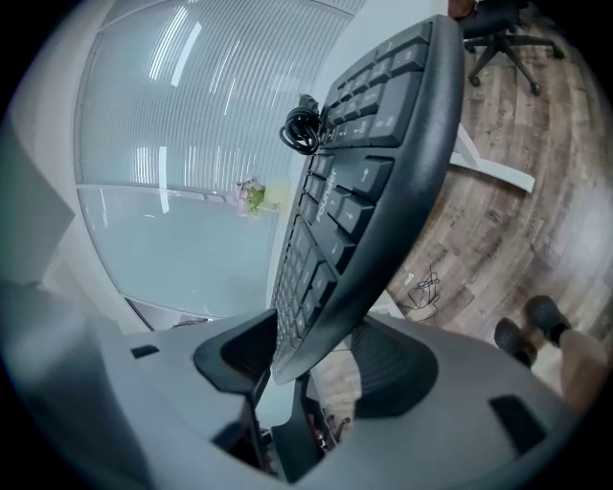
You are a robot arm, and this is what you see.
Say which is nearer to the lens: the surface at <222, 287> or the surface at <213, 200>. the surface at <213, 200>
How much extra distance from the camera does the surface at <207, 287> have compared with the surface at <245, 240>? 4.5in
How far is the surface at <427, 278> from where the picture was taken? 23.7in
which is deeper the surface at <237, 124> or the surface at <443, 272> the surface at <443, 272>
